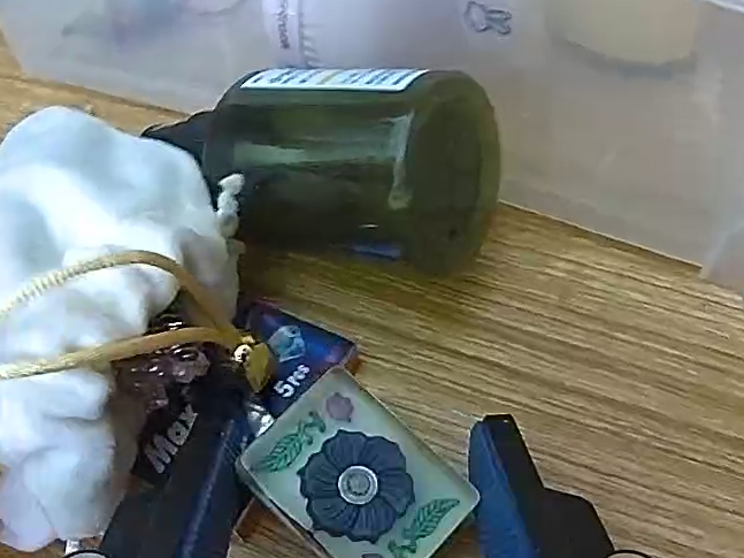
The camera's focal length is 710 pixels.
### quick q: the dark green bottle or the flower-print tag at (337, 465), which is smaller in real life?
the flower-print tag

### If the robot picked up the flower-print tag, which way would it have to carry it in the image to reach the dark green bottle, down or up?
up

